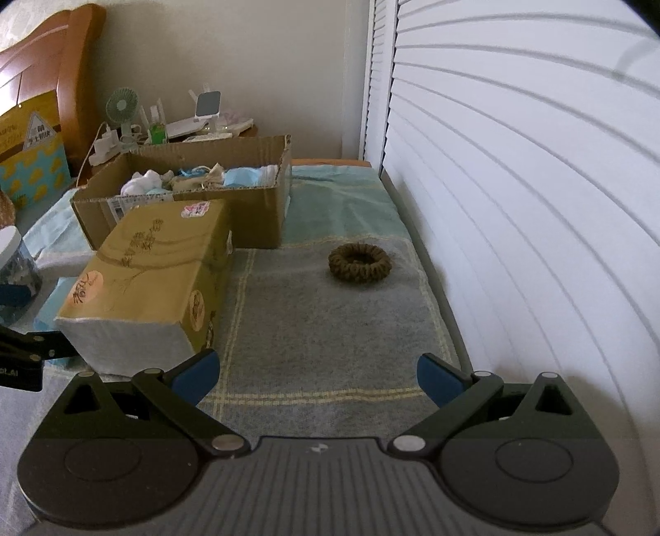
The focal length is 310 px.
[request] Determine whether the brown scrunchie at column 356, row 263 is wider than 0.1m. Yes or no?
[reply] no
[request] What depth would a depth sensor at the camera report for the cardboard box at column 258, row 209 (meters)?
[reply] 0.243m
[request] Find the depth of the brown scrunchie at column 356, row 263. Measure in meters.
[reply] 0.234m
